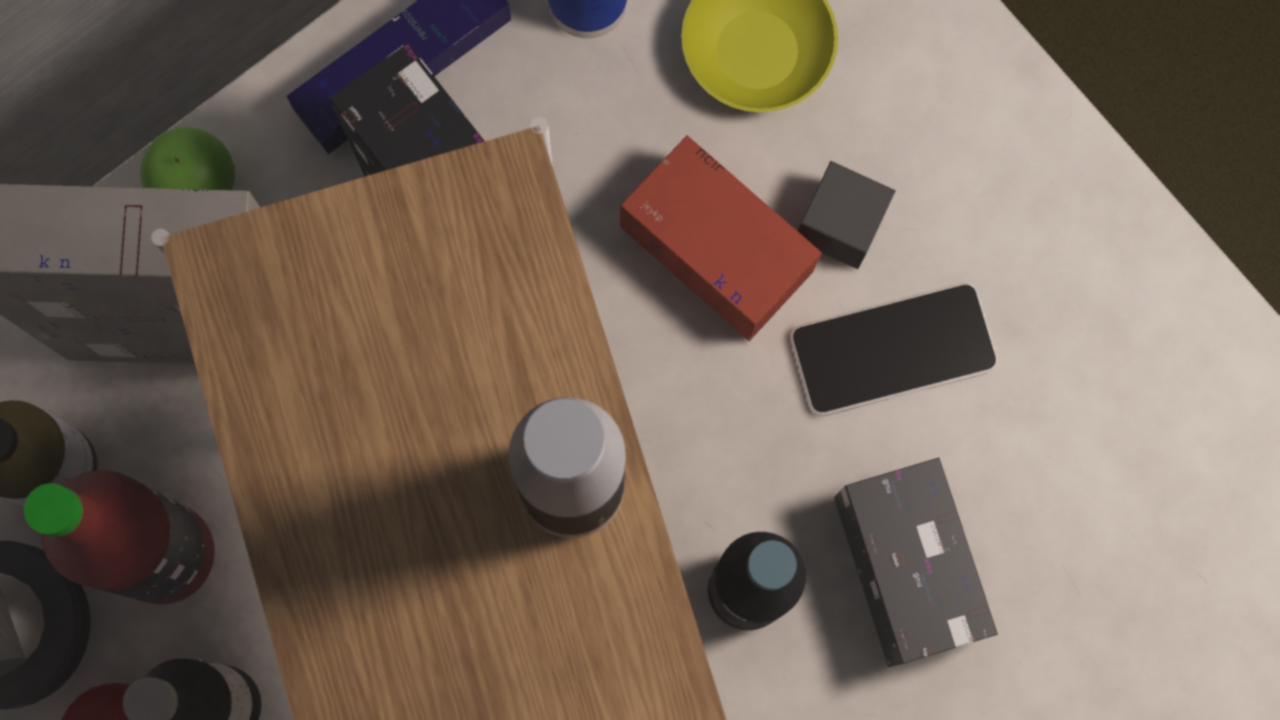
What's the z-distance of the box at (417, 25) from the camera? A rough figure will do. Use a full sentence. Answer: The box at (417, 25) lies at roughly 1.5 meters from the camera.
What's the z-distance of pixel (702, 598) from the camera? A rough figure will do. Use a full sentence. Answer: Pixel (702, 598) lies at roughly 1.5 meters from the camera.
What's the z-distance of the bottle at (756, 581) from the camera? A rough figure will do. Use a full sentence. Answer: The bottle at (756, 581) lies at roughly 1.2 meters from the camera.
